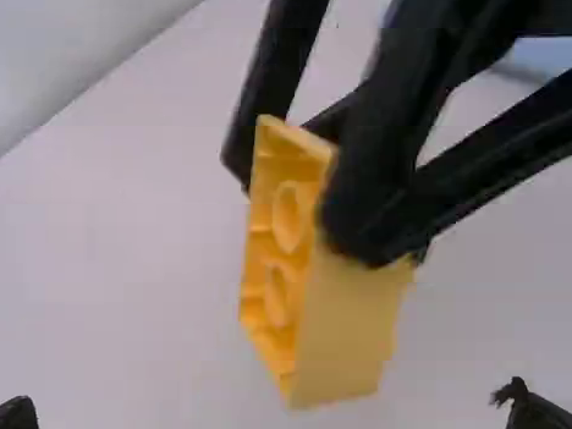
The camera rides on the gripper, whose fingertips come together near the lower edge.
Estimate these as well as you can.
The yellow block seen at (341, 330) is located 26 mm from the end effector's fingertips.
